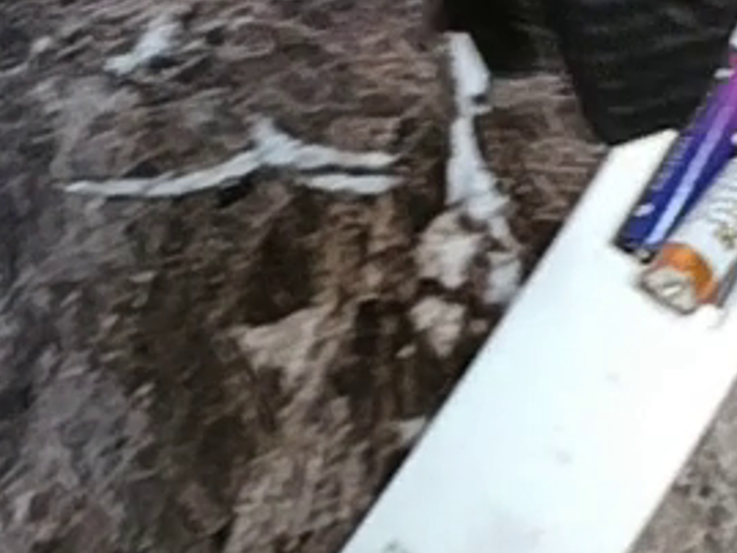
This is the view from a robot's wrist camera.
Need depth of pixel <650, 324> from the camera. Report lengths in centimetres. Tell me briefly. Answer: The depth is 13.8 centimetres.
camera to pixel <9, 483> distance pls
Report lengths in centimetres. Tell me briefly. Answer: Estimated at 17.3 centimetres.
Could you estimate how far pixel <209, 225> is from the camera (centimetres)? Tell me briefly. Answer: Approximately 18.4 centimetres.
For pixel <557, 17> and pixel <291, 447>, which is farther from the camera? Tell me briefly. Answer: Probably pixel <291, 447>.
